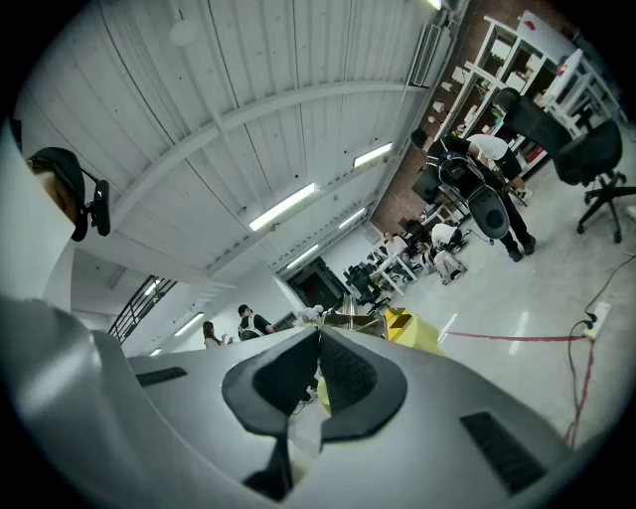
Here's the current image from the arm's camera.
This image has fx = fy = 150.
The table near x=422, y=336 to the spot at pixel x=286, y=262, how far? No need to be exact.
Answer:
Approximately 4.7 m.
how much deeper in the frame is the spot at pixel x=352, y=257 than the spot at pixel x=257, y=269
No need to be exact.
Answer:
Approximately 1.1 m.
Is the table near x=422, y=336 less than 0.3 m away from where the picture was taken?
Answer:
No.
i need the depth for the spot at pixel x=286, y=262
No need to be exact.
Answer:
Approximately 4.9 m.
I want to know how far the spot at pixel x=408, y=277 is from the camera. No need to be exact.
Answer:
Approximately 3.3 m.
